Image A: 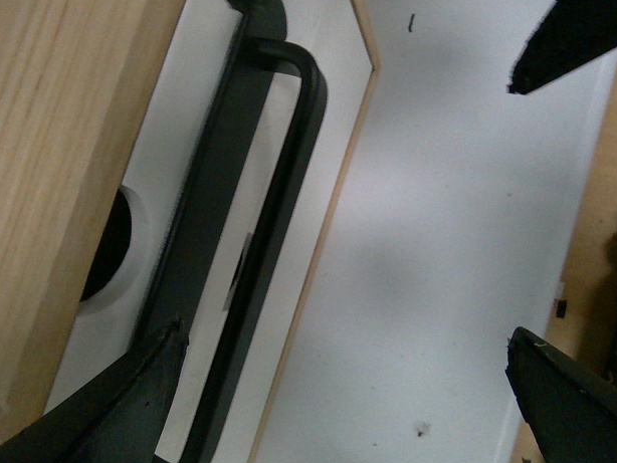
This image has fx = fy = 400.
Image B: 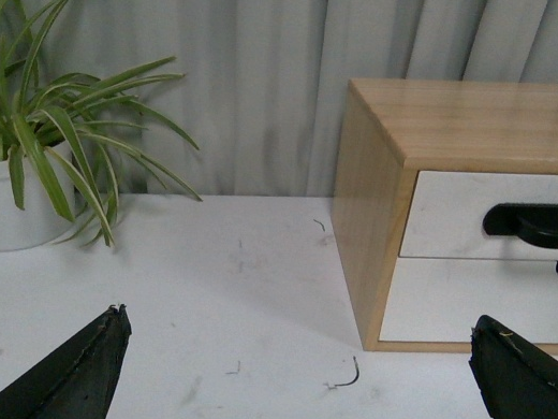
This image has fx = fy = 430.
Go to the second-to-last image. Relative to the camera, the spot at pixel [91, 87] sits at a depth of 10.6 cm.
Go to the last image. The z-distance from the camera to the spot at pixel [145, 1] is 54.1 cm.
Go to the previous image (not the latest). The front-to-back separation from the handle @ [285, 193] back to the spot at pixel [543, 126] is 12.8 cm.
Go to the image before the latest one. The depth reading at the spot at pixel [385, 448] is 25.9 cm.
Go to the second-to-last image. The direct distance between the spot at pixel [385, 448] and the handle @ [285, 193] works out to 20.5 cm.
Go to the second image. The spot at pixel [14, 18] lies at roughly 53.7 cm from the camera.
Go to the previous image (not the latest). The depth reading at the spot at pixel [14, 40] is 11.5 cm.
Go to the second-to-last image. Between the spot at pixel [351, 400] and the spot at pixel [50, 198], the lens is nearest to the spot at pixel [50, 198].
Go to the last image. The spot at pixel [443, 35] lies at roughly 57.1 cm from the camera.
